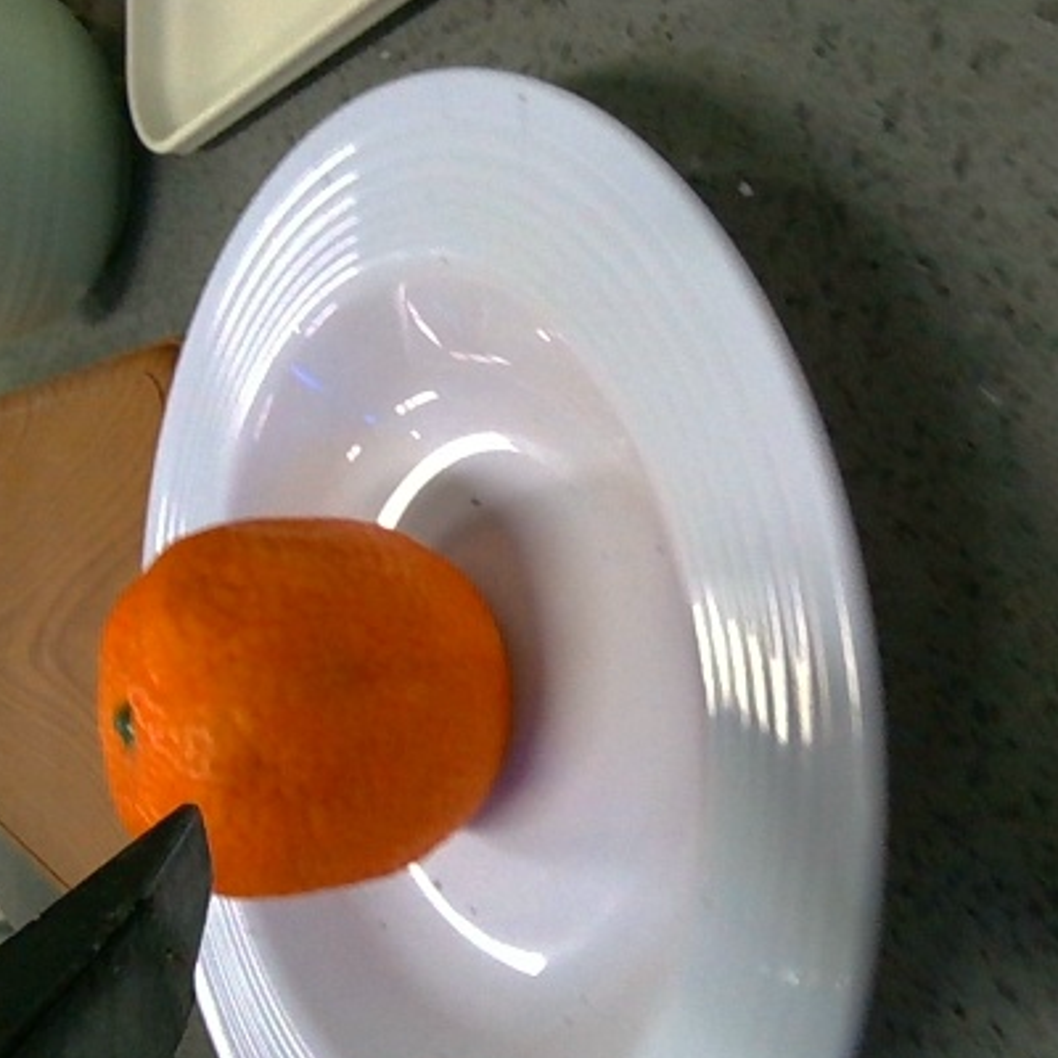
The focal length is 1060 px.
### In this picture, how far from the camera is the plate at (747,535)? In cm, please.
12.6 cm

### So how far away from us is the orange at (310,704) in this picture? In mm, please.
167 mm

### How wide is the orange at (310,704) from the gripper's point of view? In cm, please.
7.3 cm

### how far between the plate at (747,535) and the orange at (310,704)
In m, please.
0.077 m

